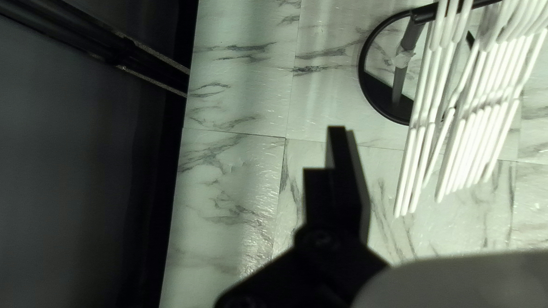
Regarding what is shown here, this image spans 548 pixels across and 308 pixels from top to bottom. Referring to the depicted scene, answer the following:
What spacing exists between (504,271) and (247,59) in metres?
0.658

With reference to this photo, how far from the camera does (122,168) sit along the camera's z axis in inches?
30.97

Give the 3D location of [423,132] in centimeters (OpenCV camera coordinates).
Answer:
(12.4, -1.8, 40.4)

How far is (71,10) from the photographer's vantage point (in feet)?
2.021

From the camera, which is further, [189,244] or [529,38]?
[189,244]

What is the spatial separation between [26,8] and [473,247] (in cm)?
60.9

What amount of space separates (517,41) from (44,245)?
1.873 ft

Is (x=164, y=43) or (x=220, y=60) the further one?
(x=164, y=43)

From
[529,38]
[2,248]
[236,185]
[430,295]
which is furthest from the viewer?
[236,185]

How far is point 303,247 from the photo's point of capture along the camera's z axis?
4.15 inches

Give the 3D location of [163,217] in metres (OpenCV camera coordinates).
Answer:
(-0.166, 0.096, 0.741)

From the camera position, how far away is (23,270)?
1.923ft

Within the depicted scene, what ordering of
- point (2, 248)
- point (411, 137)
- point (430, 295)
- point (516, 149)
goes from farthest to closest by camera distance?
1. point (516, 149)
2. point (2, 248)
3. point (411, 137)
4. point (430, 295)

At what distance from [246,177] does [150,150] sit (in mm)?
250

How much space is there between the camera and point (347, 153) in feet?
0.429

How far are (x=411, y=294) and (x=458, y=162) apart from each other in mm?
365

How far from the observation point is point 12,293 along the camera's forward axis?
0.573 meters

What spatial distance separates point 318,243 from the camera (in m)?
0.106

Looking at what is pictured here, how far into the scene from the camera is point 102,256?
744 millimetres

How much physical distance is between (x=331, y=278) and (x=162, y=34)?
814mm

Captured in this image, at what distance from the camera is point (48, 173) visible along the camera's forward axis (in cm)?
62.0

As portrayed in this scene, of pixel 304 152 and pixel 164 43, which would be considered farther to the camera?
pixel 164 43

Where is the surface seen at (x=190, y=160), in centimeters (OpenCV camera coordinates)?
(-12.2, 1.0, 72.0)
